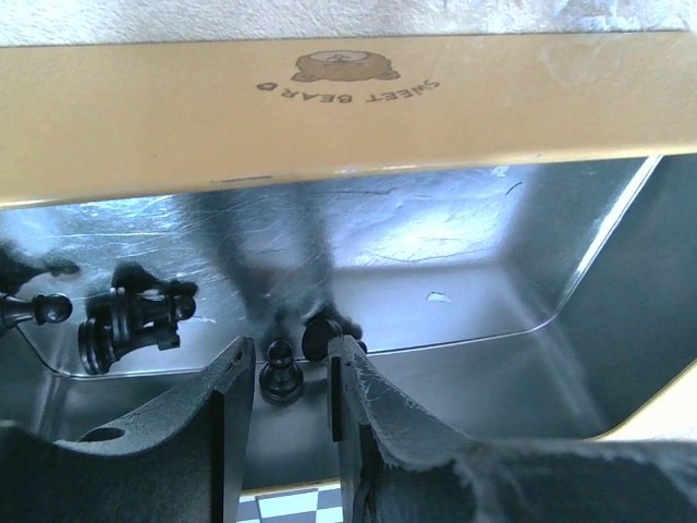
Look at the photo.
**Question:** Work out whether the spot at [105, 289] or the spot at [634, 108] is the more distant one.
**Answer:** The spot at [105, 289]

**Question:** What is the depth value of the spot at [461, 24]? In millimetres, please.
**Answer:** 102 millimetres

**Question:** Work out whether the spot at [200, 116] or the spot at [602, 377] is the more distant one.
**Answer:** The spot at [602, 377]

**Question:** Which is at less depth: the spot at [445, 87] or the spot at [676, 239]?
**Answer:** The spot at [445, 87]

**Question:** The spot at [634, 108] to the spot at [445, 87], how far? In millimetres, please.
**Answer:** 30 millimetres

**Question:** Estimate the distance that separates the spot at [602, 377] and the spot at [105, 289]. In millimetres, please.
**Answer:** 163 millimetres

